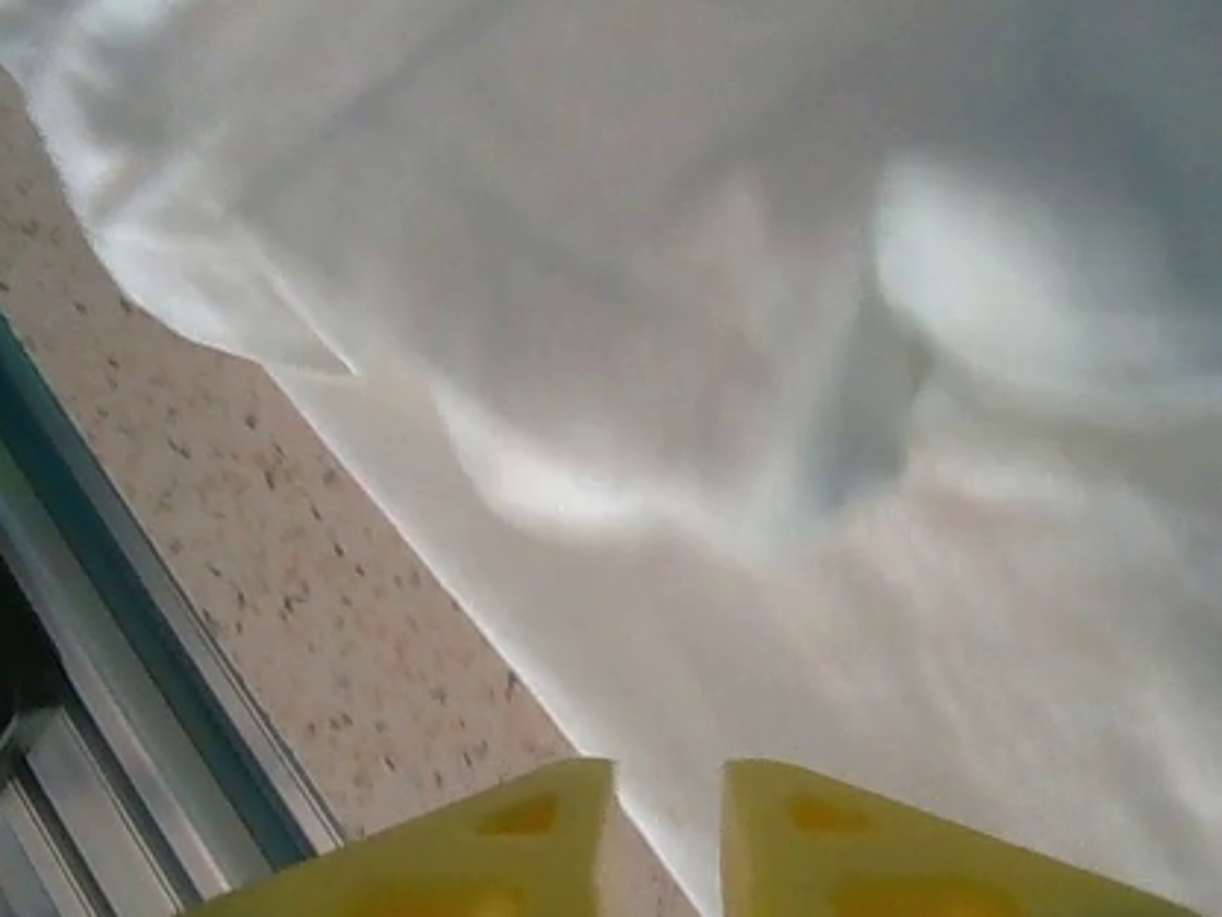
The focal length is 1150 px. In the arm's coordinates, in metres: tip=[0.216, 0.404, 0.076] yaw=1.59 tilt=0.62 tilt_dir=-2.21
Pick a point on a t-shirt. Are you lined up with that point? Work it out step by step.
T-shirt: at (944, 260)
Going straight down, the gripper lands at: (908, 614)
Error right in the picture ≈ 0.008 m
Error up in the picture ≈ 0.045 m
Picture right, in the arm's axes = (cos(yaw), sin(yaw)) = (cos(1.59), sin(1.59)) = (-0.019, 1.000)
Picture up, in the arm's axes = (-sin(yaw), cos(yaw)) = (-1.000, -0.019)
Move = error right × picture right + error up × picture up = 0.008 × (-0.019, 1.000) + 0.045 × (-1.000, -0.019) = (-0.045, 0.007) m
Target = tip + move = (0.216, 0.404) + (-0.045, 0.007) = (0.171, 0.411) m
Length of the move = √((-0.045)² + 0.007²) = 0.046 m
Lined up (within 0.02 m)? 0.046 ≥ 0.02, so no
